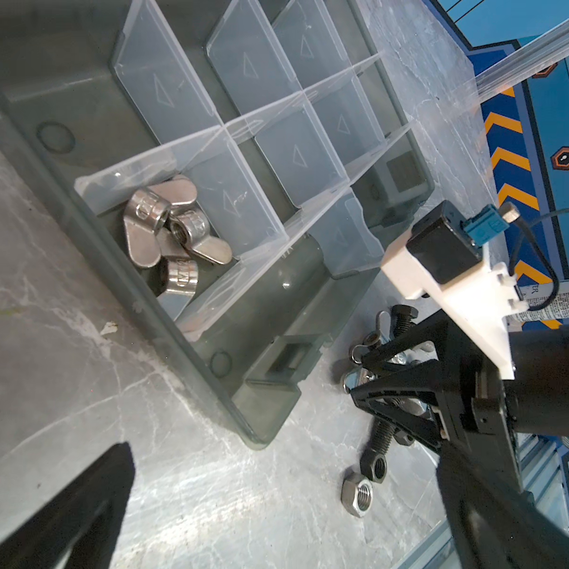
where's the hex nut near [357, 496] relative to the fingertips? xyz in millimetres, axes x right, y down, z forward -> (53, 101, 145)
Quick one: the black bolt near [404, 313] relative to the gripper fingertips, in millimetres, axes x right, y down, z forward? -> (117, -20, 222)
